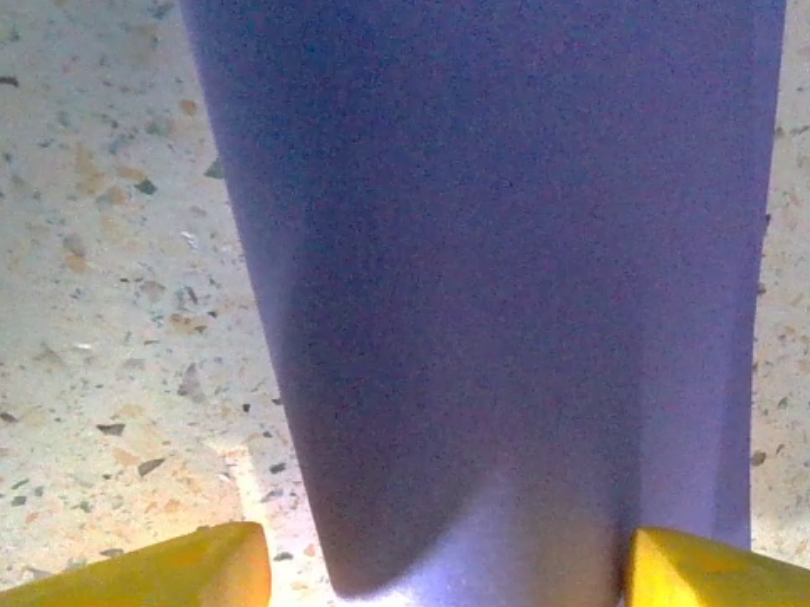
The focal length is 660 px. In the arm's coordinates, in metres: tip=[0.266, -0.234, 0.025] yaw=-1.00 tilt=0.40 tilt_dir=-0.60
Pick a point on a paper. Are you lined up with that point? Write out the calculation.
Paper: pixel (487, 220)
Spot straight below the gripper: (437, 548)
Gap right in the picture: about 0.008 m
Gap up in the picture: about 0.047 m
Picture right, in the arm's axes = (cos(yaw), sin(yaw)) = (cos(-1.00), sin(-1.00)) = (0.540, -0.841)
Picture up, in the arm's axes = (-sin(yaw), cos(yaw)) = (0.841, 0.540)
Move = gap right * picture right + gap up * picture up = 0.008 * (0.540, -0.841) + 0.047 * (0.841, 0.540) = (0.044, 0.019) m
Target = tip + move = (0.266, -0.234) + (0.044, 0.019) = (0.310, -0.215) m
Distance to move = sqrt(0.044^2 + 0.019^2) = 0.048 m
Lined up (within 0.02 m)? 0.048 >= 0.02, so no
